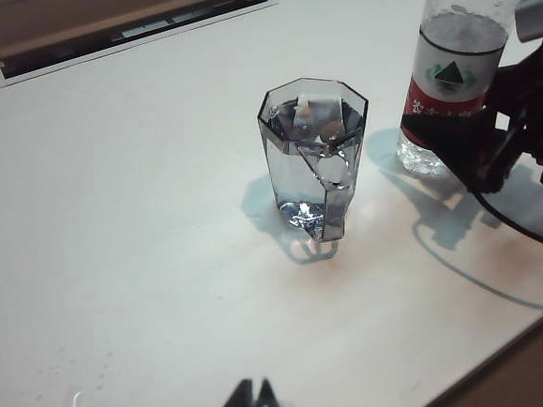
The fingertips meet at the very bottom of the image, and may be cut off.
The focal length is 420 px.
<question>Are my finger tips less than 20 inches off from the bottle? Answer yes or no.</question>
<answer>Yes.</answer>
